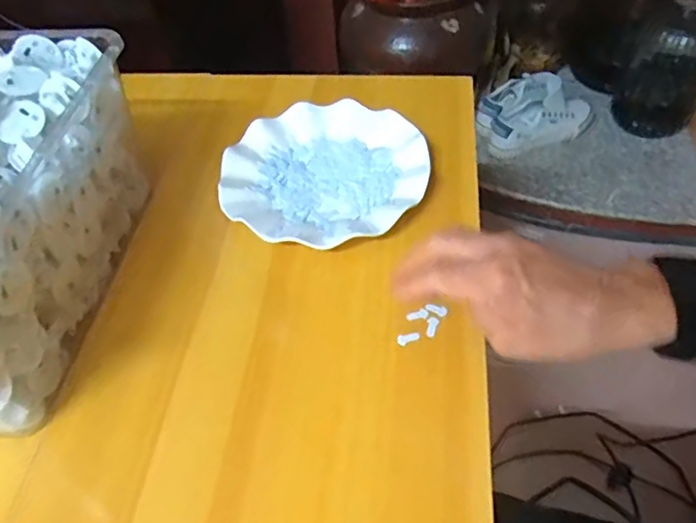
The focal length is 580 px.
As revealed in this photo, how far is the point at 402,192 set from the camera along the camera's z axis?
49.7cm

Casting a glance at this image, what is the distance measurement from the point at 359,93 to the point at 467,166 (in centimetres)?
16.5

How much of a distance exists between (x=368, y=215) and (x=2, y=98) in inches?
11.14

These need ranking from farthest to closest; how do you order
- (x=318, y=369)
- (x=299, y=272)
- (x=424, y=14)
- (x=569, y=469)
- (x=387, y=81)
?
(x=424, y=14) > (x=569, y=469) > (x=387, y=81) > (x=299, y=272) > (x=318, y=369)

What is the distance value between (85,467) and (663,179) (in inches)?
44.86

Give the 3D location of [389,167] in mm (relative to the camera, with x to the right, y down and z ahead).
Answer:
(38, -85, 526)

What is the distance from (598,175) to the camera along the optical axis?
1.15 meters

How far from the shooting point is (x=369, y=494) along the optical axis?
0.36 metres

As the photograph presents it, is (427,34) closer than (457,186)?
No

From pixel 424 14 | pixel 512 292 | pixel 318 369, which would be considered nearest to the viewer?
pixel 512 292

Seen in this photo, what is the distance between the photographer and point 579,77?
1.37 meters

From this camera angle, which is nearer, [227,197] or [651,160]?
[227,197]

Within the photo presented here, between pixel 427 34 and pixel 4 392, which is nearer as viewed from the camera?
pixel 4 392

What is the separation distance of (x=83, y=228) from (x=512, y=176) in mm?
921

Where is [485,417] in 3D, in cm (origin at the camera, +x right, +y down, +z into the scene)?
(9.1, 10.4, 38.0)

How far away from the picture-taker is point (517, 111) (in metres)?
1.20

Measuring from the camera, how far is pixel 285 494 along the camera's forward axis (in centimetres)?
35.9

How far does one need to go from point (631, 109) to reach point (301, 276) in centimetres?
105.4

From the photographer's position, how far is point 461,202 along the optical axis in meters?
0.51

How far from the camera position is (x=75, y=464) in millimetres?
395

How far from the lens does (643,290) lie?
327mm

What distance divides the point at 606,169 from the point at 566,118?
0.14 meters

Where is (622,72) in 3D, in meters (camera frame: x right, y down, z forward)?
(0.621, -0.427, 1.294)
